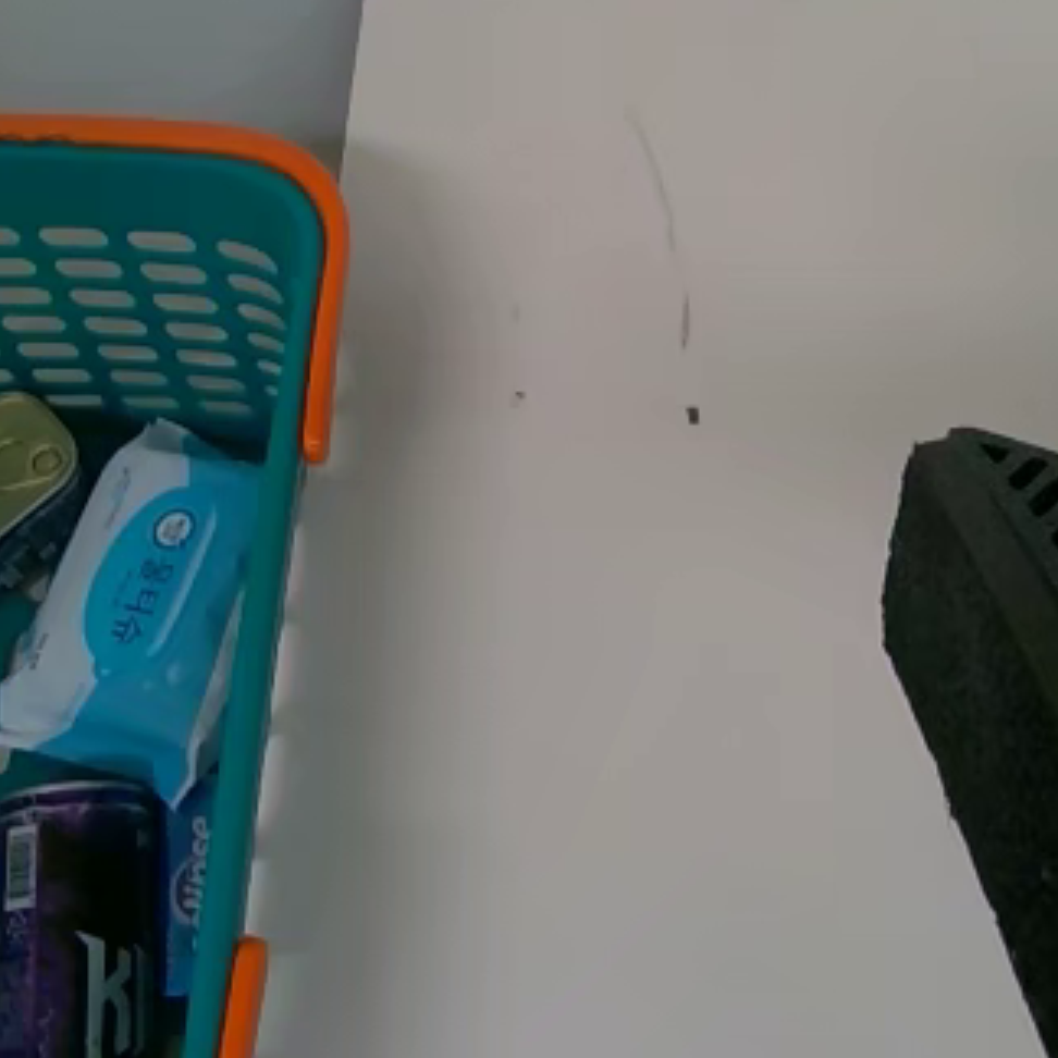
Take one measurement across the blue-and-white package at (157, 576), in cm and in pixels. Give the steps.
True size ~ 13.4 cm
Edges: (91, 764), (205, 444)
Size in the image = sqrt((205 - 91)**2 + (764 - 444)**2) = 340 px
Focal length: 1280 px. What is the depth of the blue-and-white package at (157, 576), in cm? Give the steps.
Depth = focal length * true size / size in the image = 1280 * 13.4 / 340 = 50.4 cm
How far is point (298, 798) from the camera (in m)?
0.37
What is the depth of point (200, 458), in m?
0.54
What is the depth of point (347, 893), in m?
0.36
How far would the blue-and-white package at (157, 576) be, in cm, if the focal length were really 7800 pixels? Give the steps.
Depth = focal length * true size / size in the image = 7800 * 13.4 / 340 = 307.4 cm
